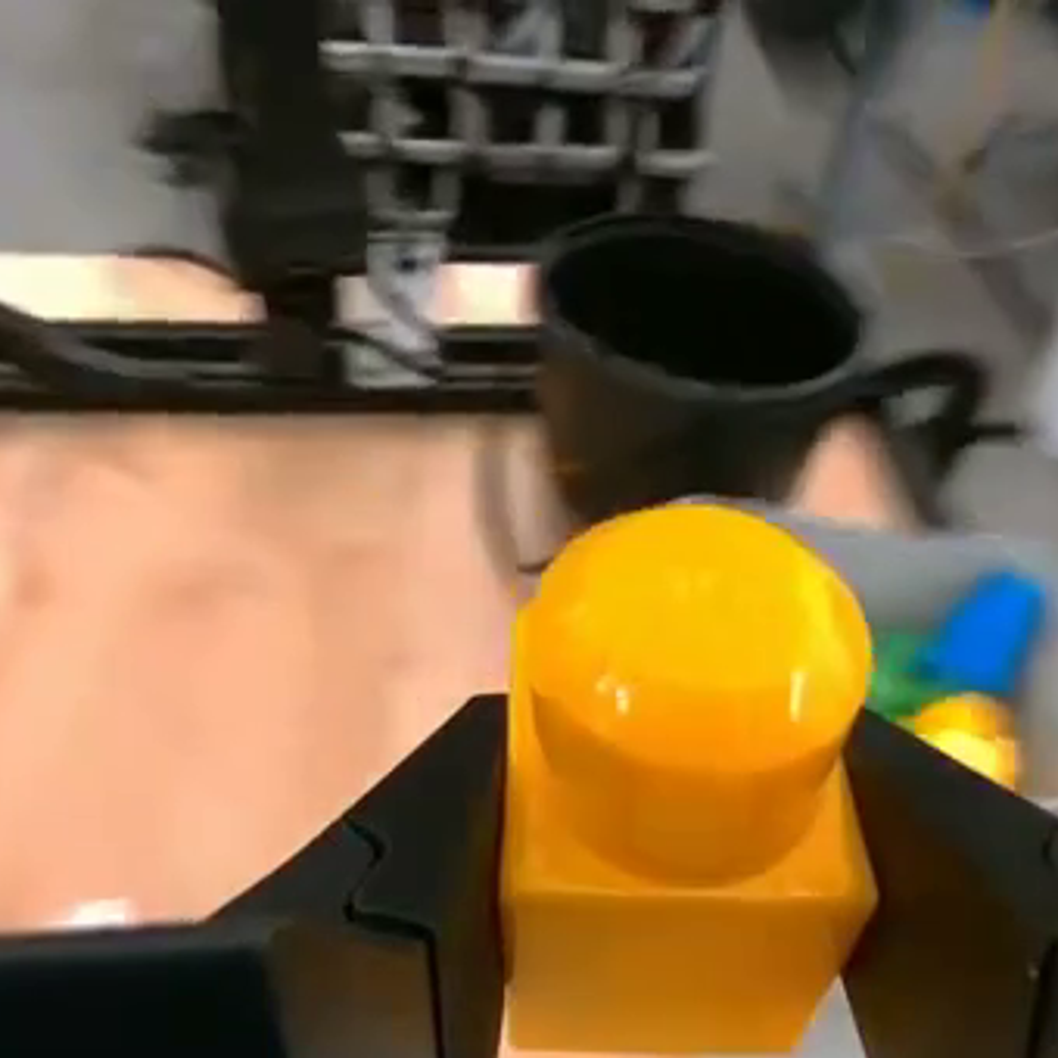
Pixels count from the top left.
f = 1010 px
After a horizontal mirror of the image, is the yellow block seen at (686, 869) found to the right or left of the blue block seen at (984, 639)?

right

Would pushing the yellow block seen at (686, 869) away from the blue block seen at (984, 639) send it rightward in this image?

no

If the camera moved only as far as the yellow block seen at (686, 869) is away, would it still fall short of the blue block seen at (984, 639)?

yes

